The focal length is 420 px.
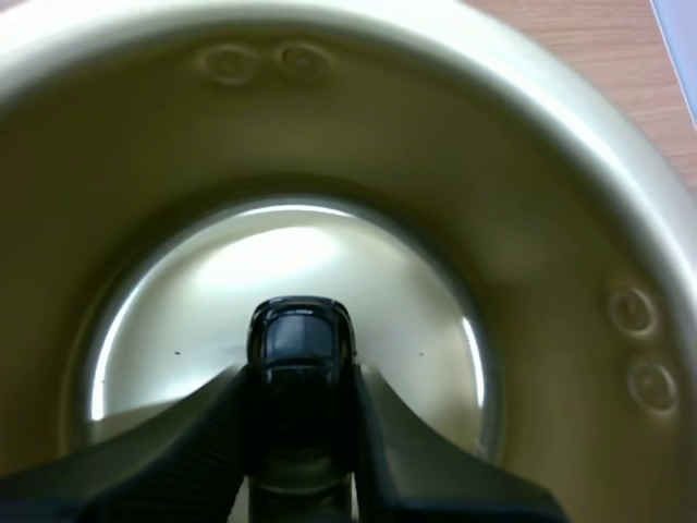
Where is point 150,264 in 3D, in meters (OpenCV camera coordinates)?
(-0.065, -0.001, 0.135)

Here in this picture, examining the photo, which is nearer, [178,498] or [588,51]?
[178,498]

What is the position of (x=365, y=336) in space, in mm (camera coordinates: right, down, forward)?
(5, 23, 141)

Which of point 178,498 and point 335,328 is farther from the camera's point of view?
point 335,328

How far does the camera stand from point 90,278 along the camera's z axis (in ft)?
0.41

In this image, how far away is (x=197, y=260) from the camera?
0.454 feet

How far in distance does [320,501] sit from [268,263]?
7.3 centimetres

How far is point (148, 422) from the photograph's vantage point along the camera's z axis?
0.08 meters

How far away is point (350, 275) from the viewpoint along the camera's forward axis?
0.474 ft

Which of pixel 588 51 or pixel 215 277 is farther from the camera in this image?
pixel 588 51

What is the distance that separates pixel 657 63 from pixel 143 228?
0.731ft

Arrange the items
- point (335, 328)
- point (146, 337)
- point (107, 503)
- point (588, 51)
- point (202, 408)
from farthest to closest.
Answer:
1. point (588, 51)
2. point (146, 337)
3. point (335, 328)
4. point (202, 408)
5. point (107, 503)

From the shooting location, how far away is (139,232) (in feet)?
0.43

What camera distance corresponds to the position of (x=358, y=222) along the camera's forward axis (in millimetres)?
148

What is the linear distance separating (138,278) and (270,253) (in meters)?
0.04

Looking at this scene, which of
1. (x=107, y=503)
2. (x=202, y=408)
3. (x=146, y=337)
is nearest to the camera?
(x=107, y=503)

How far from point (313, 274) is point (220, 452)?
2.63 inches

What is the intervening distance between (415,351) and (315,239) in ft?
0.17

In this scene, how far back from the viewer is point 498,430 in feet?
0.46

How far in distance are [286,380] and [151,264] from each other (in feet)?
0.21

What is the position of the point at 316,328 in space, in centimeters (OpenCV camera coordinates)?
(-0.9, 1.6, 10.9)

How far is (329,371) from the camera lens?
0.10m

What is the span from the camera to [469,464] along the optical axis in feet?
0.21
